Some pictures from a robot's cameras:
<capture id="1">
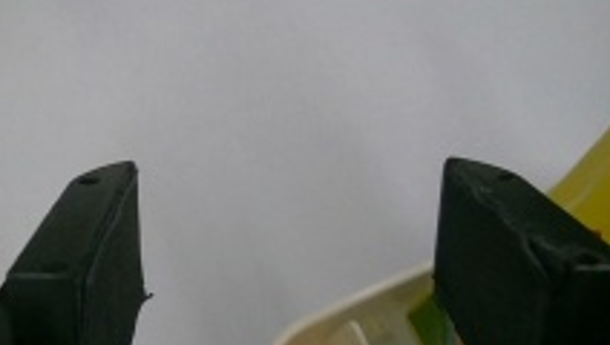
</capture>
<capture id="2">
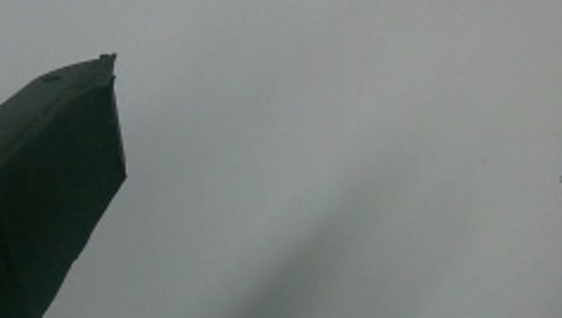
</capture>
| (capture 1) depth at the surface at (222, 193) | 29 cm |
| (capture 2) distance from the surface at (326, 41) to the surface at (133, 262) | 11 cm |
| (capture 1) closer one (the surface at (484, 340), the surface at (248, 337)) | the surface at (484, 340) |
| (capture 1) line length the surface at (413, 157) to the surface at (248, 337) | 12 cm |
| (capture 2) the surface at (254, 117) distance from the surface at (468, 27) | 11 cm |
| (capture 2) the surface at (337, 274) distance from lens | 17 cm |
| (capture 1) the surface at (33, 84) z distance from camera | 29 cm |
